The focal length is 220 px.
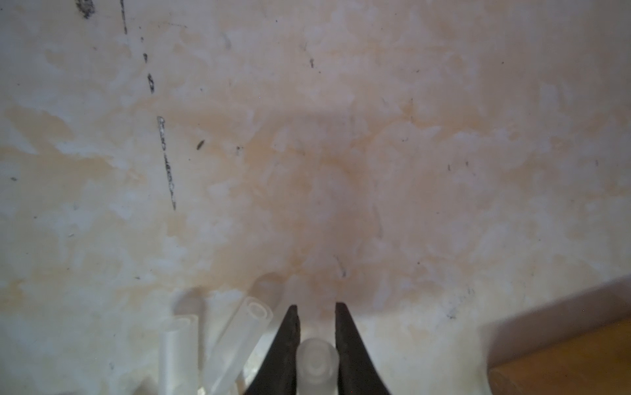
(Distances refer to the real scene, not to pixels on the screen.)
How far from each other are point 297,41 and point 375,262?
115mm

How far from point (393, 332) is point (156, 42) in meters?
0.182

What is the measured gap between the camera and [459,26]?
12.4 cm

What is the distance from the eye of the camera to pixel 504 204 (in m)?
0.125

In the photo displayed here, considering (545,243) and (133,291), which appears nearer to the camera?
(133,291)

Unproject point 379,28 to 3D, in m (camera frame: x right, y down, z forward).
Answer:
(0.034, -0.084, 0.120)

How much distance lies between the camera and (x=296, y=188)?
113mm

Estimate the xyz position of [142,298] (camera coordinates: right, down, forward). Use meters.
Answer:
(-0.083, 0.046, 0.105)

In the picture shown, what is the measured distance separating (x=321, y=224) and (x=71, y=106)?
0.129m

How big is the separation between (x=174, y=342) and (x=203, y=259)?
3.8 centimetres

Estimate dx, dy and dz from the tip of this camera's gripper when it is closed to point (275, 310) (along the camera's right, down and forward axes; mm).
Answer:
(-22, 4, 15)

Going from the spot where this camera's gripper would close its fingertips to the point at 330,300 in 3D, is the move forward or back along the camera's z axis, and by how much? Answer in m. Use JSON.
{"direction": "forward", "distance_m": 0.018}

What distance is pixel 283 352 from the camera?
0.223ft

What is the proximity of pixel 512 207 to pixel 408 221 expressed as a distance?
6.2 centimetres

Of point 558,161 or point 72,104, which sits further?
point 558,161

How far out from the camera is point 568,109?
0.427ft

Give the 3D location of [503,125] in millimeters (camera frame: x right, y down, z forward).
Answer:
(106, -36, 126)

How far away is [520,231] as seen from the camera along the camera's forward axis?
0.125 metres

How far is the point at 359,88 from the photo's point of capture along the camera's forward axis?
0.386 feet

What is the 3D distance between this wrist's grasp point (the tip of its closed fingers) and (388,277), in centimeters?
4.4

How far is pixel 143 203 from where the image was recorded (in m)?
0.106

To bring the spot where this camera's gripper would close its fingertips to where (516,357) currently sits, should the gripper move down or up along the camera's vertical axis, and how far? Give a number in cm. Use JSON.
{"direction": "down", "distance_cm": 3.4}

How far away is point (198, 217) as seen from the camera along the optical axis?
0.354 ft

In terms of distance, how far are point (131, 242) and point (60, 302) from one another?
0.039m
